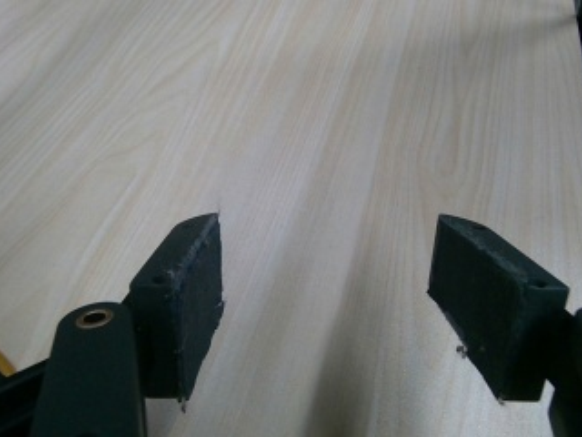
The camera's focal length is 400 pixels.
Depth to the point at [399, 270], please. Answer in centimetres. 17.0 centimetres.
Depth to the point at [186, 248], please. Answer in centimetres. 8.5 centimetres.
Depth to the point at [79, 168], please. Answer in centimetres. 22.2 centimetres.
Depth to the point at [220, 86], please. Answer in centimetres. 25.3 centimetres.
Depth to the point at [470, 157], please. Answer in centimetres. 20.2 centimetres.
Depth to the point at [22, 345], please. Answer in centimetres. 16.6 centimetres.
